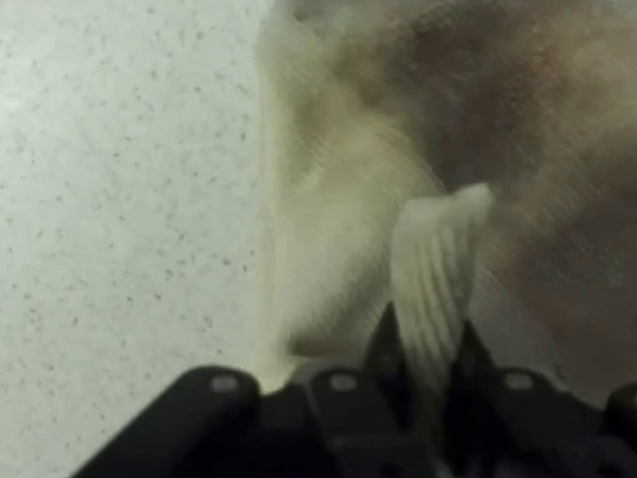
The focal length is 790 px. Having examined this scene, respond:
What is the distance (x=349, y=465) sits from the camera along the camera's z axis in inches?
3.97

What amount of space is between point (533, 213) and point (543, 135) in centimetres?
2.0

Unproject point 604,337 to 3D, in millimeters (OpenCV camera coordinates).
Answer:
(78, 27, 223)

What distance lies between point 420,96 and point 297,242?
0.165 ft

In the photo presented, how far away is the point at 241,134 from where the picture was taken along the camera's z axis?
0.240m

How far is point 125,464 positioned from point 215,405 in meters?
0.018

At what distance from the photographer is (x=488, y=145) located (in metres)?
0.211

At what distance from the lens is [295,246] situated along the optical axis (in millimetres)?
215

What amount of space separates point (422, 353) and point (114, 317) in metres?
0.145

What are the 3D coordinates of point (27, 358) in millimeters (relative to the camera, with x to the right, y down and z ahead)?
(-100, 41, 266)

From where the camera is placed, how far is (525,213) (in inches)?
8.40

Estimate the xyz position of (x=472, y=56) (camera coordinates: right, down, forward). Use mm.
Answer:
(40, -48, 211)

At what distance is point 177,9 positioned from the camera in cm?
23.4

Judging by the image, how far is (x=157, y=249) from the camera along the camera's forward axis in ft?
0.825

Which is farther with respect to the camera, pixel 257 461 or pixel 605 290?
pixel 605 290

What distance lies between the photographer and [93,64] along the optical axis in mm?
241

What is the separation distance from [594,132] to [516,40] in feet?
0.102

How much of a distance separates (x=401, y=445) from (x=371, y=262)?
0.336 ft

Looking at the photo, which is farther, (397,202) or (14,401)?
(14,401)

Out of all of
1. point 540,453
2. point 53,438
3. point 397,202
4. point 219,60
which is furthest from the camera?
point 53,438

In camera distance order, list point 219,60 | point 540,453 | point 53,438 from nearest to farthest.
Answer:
point 540,453 < point 219,60 < point 53,438

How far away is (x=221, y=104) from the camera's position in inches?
9.40

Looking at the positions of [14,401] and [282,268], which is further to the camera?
[14,401]
